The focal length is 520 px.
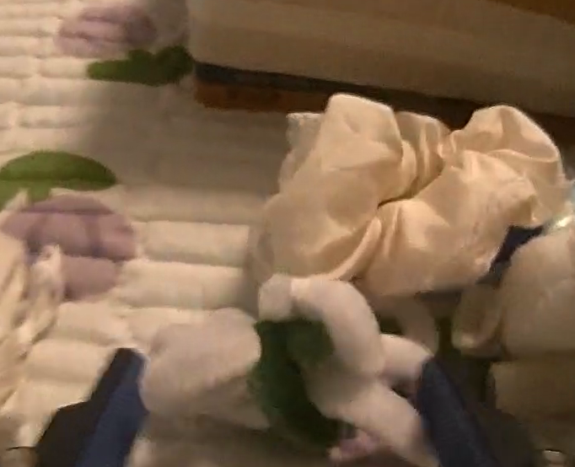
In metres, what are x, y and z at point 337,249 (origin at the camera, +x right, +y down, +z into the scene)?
(0.012, 0.004, 0.127)

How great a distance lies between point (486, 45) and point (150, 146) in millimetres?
129

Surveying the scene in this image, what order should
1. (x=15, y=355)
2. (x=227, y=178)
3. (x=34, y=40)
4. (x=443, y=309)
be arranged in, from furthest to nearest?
(x=34, y=40) → (x=227, y=178) → (x=443, y=309) → (x=15, y=355)

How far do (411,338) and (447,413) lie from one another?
5.4 cm

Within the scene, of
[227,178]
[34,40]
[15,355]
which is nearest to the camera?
[15,355]

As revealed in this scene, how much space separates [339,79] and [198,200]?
0.228ft

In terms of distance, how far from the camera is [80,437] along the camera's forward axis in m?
0.076

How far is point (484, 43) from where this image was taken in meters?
0.171

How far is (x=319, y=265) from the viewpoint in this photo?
0.415 ft

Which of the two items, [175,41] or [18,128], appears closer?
[18,128]

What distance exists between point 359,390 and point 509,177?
72 mm

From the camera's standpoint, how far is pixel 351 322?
10.1cm

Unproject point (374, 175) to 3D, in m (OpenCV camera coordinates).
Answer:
(0.022, -0.014, 0.128)

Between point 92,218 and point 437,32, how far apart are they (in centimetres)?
13.4

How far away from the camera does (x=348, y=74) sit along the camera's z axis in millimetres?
186

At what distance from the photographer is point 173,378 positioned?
3.84 inches

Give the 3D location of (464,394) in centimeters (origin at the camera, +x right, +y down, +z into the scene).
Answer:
(3.4, 3.1, 9.2)

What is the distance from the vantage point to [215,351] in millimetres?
99

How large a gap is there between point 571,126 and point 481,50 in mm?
68

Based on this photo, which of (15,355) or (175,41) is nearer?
(15,355)

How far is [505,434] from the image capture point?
0.080 meters

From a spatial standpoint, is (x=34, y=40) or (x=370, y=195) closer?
(x=370, y=195)

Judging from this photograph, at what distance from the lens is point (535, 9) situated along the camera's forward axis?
158 mm
